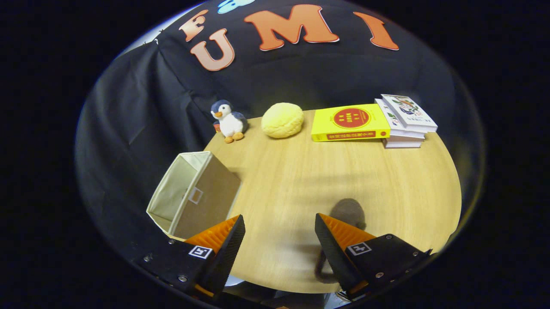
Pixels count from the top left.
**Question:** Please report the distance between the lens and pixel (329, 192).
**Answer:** 33.2 centimetres.

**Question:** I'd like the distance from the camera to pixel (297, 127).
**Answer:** 49.2 centimetres.

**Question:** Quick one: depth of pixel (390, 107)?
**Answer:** 36.6 centimetres.

